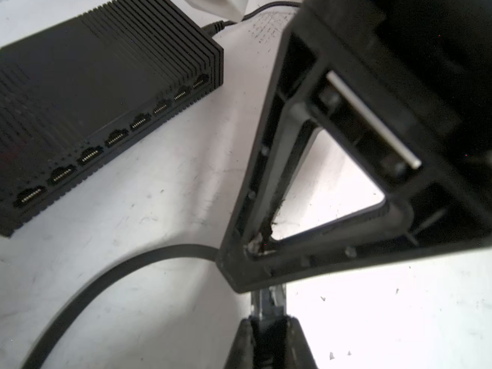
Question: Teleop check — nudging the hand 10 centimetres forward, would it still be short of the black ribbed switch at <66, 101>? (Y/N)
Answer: N

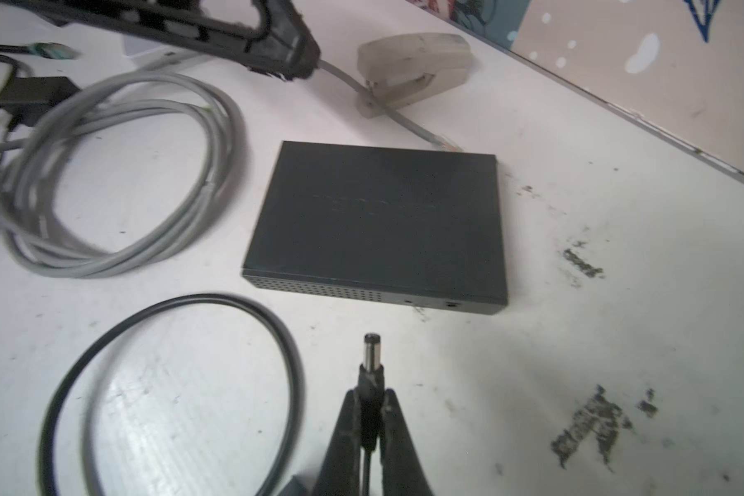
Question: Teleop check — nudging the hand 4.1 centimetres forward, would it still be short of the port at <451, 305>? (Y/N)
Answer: Y

